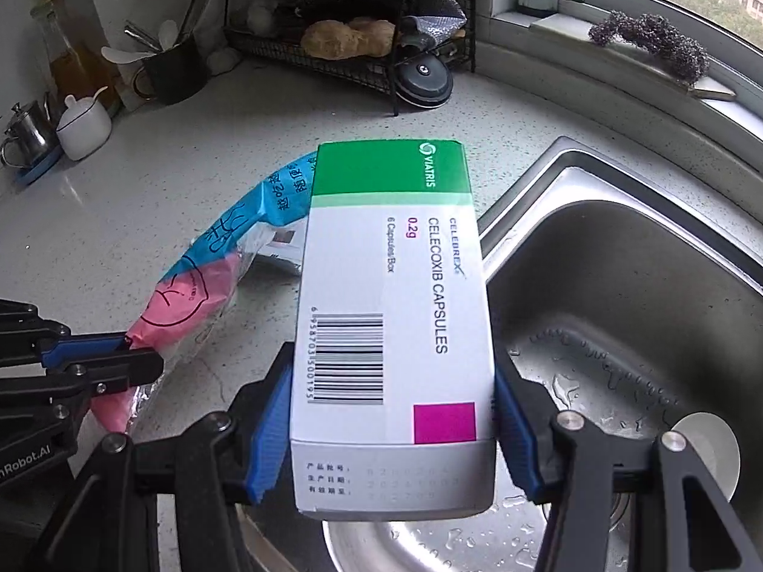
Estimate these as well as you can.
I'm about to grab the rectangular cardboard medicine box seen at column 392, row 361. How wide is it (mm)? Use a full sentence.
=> The rectangular cardboard medicine box seen at column 392, row 361 has a width of 55 millimeters.
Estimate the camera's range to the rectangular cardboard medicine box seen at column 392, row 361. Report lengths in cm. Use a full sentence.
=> Measured from the camera, the rectangular cardboard medicine box seen at column 392, row 361 is 9.7 centimeters away.
